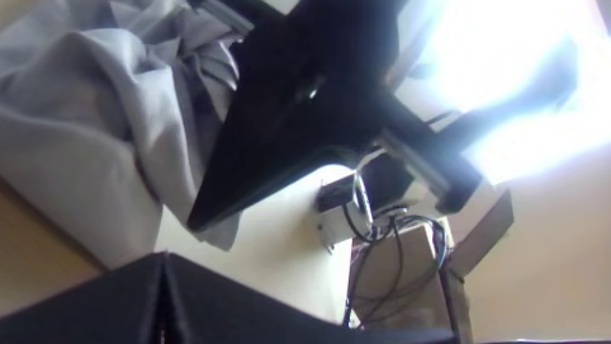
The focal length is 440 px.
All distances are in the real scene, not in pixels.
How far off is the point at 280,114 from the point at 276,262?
0.307 meters

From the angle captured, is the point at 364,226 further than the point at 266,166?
Yes

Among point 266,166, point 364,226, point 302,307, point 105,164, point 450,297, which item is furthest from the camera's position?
point 450,297

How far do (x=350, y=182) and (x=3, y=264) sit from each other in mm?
475

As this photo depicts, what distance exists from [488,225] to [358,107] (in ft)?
3.772

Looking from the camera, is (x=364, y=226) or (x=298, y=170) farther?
(x=364, y=226)

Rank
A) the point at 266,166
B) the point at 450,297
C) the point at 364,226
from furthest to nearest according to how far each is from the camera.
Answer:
the point at 450,297, the point at 364,226, the point at 266,166

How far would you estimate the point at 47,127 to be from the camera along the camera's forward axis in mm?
191

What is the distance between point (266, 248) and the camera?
0.457 m

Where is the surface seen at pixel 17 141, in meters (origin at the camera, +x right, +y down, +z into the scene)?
(-0.146, -0.015, 0.188)

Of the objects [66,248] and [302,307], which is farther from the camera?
[302,307]

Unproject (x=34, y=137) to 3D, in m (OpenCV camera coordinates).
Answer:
(-0.136, -0.017, 0.191)

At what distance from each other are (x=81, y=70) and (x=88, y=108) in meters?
0.021

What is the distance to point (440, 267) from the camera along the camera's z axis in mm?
1064

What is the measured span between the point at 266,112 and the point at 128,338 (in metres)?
0.141

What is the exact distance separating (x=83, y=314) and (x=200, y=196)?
132mm

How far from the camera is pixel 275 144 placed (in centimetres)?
18.4

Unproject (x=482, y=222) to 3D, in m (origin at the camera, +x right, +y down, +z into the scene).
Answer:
(0.501, 0.139, 1.144)

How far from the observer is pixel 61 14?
0.276 m

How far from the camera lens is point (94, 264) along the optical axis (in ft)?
0.833

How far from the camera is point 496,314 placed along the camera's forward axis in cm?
246.2

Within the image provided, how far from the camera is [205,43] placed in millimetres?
322

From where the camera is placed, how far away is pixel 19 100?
19.7 cm
